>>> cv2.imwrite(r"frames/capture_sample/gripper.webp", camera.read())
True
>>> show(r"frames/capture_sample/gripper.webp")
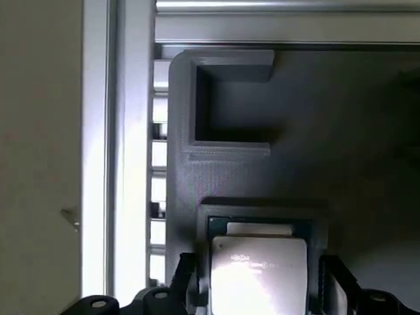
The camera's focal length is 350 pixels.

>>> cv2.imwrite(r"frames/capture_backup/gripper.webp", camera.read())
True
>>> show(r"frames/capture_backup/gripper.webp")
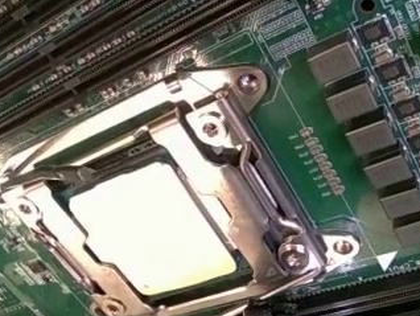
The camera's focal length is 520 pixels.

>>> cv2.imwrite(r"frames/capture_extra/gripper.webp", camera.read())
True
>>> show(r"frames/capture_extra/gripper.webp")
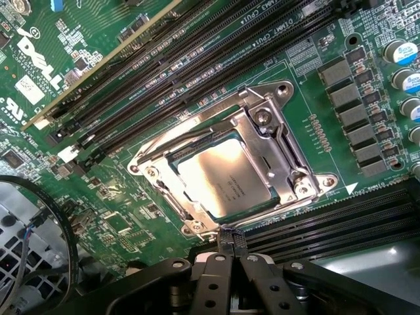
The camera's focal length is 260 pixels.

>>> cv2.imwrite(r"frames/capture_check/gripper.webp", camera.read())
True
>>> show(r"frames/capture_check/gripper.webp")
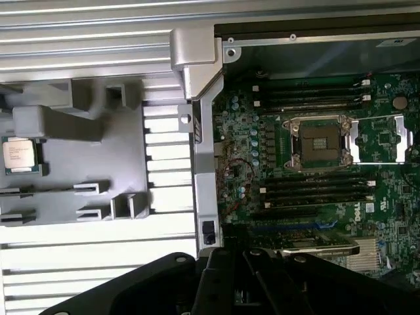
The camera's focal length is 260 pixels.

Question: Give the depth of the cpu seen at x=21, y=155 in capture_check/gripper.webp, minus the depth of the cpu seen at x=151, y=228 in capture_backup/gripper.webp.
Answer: 20.1 cm.

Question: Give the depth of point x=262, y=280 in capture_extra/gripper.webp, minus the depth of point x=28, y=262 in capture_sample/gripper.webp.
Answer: -96.5 cm.

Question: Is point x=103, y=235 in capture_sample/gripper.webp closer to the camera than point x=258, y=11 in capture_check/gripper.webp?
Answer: Yes.

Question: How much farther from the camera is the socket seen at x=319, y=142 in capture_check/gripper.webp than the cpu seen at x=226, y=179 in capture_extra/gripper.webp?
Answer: 21.7 cm.

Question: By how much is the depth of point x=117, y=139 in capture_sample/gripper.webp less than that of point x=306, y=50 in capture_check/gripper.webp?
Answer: 5.8 cm.

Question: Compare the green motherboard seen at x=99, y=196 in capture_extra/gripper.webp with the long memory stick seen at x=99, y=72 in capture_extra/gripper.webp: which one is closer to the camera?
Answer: The long memory stick.

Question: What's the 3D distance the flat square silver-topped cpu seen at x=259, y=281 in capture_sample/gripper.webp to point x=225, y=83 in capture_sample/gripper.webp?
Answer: 8.9 cm.

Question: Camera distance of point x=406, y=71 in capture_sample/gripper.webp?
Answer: 15.1 cm.

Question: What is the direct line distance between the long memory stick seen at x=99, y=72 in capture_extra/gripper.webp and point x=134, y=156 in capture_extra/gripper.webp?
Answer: 4.9 cm.

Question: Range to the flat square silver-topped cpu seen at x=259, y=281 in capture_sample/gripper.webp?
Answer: 14.7 cm.

